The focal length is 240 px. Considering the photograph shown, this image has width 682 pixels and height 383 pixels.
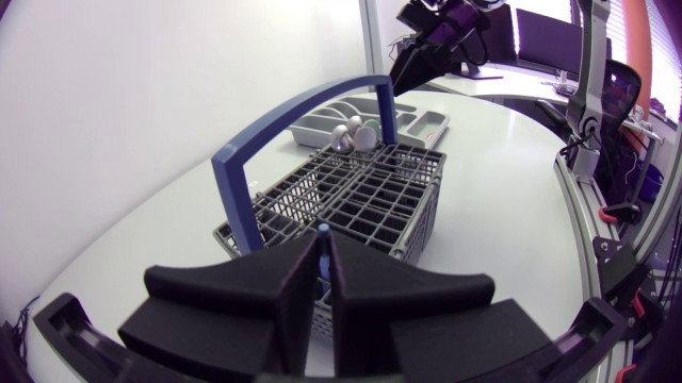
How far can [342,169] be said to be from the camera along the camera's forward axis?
25.5cm

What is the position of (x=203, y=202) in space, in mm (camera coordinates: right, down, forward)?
(-270, 62, 457)

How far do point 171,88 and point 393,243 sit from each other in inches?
25.62

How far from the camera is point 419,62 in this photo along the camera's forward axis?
0.29 metres

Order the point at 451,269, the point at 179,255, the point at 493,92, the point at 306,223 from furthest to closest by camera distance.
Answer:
the point at 493,92 → the point at 179,255 → the point at 451,269 → the point at 306,223

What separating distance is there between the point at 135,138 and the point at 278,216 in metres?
0.53

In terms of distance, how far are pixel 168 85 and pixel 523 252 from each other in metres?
0.82

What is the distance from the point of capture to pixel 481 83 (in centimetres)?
107.4

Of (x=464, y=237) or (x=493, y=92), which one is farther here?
(x=493, y=92)

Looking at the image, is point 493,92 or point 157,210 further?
point 493,92

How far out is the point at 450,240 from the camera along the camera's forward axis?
29.2cm

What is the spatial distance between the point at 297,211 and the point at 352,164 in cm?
8.7

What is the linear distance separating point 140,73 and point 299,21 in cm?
67.6

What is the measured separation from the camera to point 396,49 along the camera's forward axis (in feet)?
4.74

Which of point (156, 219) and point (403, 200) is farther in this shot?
point (156, 219)

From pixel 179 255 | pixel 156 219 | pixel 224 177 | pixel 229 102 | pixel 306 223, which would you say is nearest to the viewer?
pixel 224 177

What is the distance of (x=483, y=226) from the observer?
0.985ft

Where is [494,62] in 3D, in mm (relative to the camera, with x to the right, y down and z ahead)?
(1039, -706, 1153)

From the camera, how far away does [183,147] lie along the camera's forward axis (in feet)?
1.94

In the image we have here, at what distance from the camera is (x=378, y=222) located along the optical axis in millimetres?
193

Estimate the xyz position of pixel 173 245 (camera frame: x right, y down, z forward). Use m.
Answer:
(-0.282, 0.128, 0.352)

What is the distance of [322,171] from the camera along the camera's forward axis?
26.9 cm

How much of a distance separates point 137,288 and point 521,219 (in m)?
0.62
